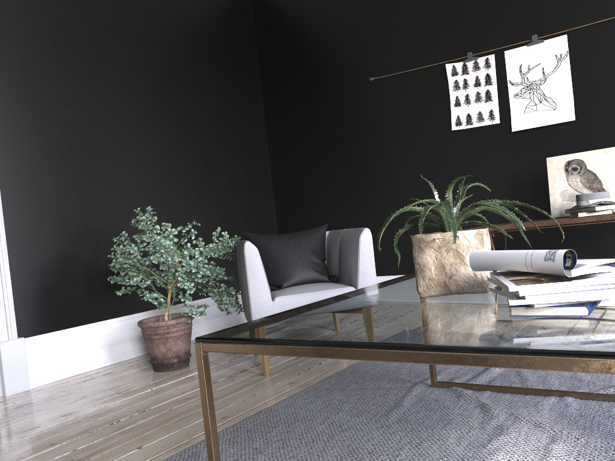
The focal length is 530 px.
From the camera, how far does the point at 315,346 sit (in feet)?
3.79

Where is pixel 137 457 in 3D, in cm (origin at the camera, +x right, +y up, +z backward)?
(-67, -85, -209)

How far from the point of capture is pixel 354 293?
6.33 feet

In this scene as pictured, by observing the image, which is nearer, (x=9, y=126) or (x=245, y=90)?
(x=9, y=126)

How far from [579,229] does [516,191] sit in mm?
546

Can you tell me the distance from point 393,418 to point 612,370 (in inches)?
57.7

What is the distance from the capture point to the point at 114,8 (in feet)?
14.0

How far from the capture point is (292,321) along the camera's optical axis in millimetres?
1465

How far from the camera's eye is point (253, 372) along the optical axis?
127 inches

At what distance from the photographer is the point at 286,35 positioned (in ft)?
17.9

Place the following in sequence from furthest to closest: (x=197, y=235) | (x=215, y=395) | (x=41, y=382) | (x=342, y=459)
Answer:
(x=197, y=235)
(x=41, y=382)
(x=215, y=395)
(x=342, y=459)

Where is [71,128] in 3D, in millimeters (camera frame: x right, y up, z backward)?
(-1719, 818, -3873)

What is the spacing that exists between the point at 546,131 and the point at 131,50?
3.37m

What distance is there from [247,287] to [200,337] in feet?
5.66

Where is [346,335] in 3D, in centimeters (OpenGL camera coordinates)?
(9, -21, -119)

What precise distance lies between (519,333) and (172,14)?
462 centimetres

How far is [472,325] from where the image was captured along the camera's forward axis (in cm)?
114

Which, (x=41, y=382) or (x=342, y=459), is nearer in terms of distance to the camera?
(x=342, y=459)

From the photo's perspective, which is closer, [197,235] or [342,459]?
[342,459]

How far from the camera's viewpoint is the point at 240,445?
6.83 feet

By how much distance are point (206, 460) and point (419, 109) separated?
3.62 meters

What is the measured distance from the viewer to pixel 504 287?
1176 millimetres

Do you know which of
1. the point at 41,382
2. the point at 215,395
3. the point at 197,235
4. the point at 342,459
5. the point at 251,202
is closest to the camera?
the point at 342,459
